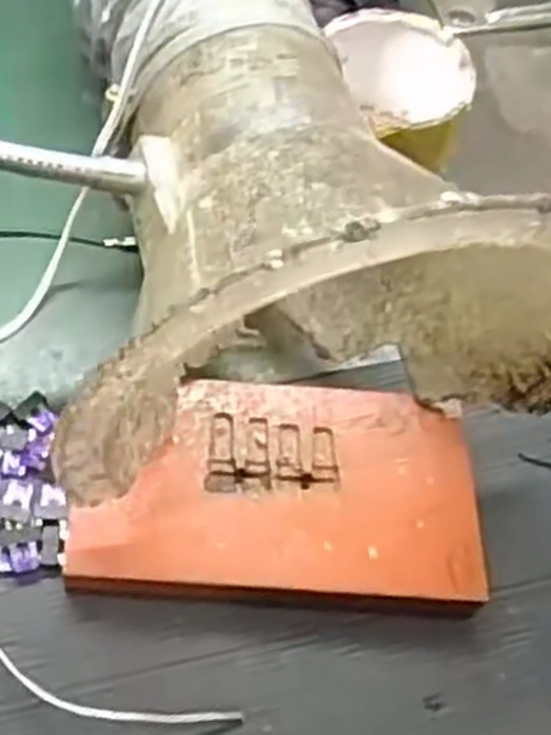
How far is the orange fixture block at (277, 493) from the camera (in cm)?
40.5
